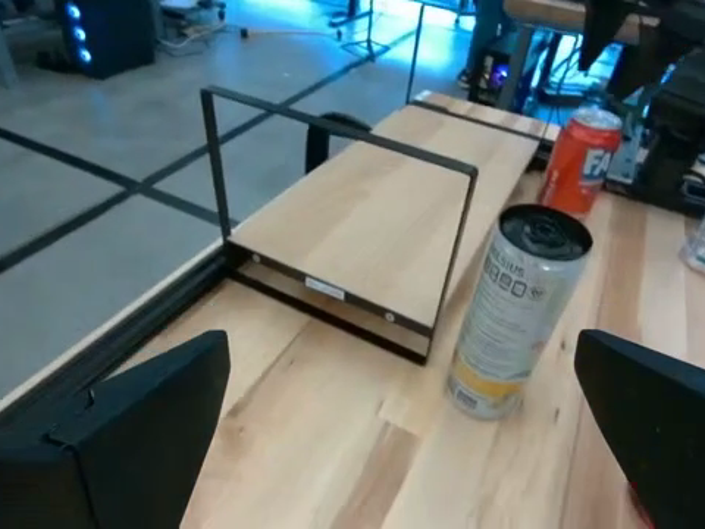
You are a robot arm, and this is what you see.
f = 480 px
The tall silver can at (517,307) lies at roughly 277mm from the camera.
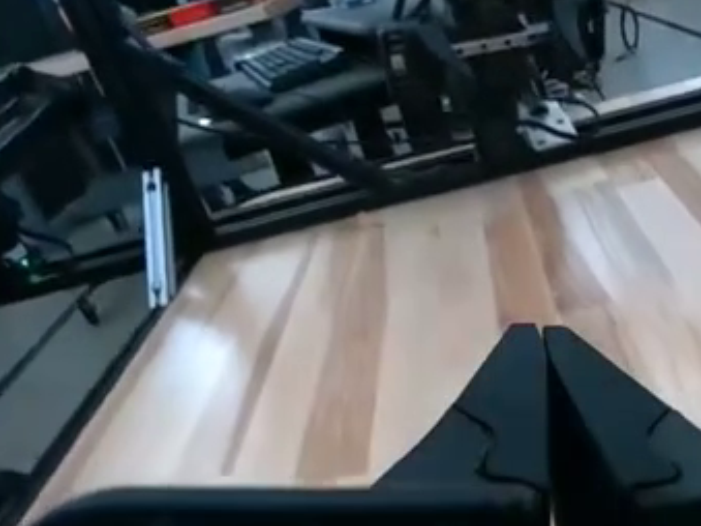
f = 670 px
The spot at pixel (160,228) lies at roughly 743mm from the camera.
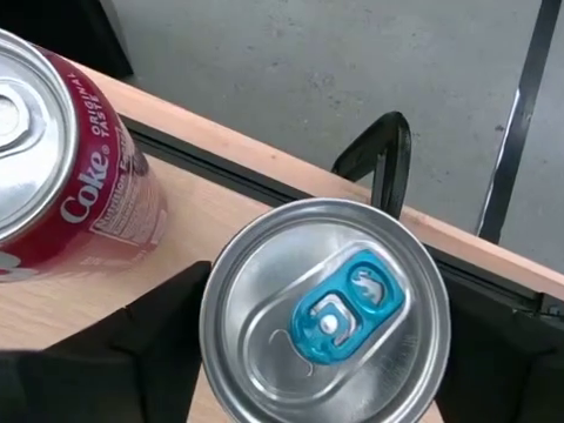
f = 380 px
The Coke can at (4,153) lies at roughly 84mm from the camera.
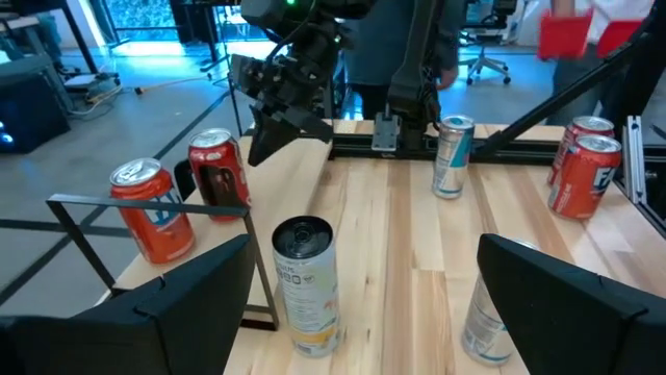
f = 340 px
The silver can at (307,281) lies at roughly 291mm from the camera.
